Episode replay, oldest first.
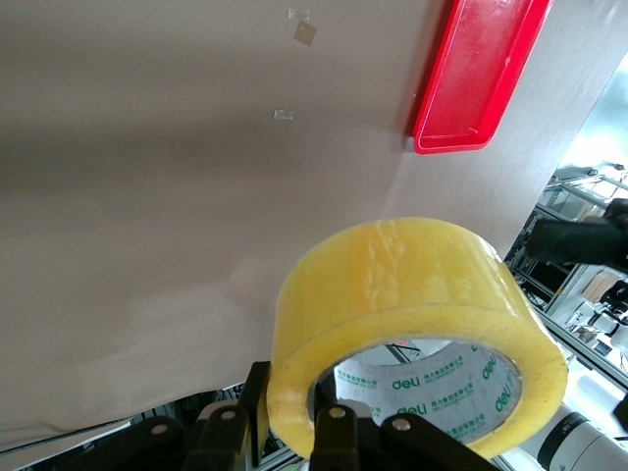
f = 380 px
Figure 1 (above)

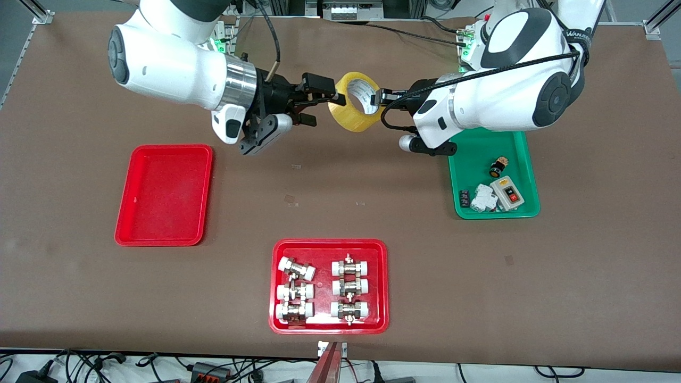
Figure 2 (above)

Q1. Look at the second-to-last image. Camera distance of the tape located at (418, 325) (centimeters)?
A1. ~12.0 cm

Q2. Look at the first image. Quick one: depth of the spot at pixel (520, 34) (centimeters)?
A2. ~78.4 cm

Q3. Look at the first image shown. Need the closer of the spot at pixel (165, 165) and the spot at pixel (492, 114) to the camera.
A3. the spot at pixel (165, 165)

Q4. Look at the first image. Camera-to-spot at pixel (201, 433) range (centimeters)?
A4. ~11.0 cm

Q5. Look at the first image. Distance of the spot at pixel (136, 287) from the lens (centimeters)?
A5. ~59.0 cm

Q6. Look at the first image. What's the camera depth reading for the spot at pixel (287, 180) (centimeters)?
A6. ~64.5 cm

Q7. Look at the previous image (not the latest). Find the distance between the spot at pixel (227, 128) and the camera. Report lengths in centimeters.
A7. ~53.1 cm

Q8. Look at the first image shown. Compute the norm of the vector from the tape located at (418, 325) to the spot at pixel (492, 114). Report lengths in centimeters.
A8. ~90.6 cm

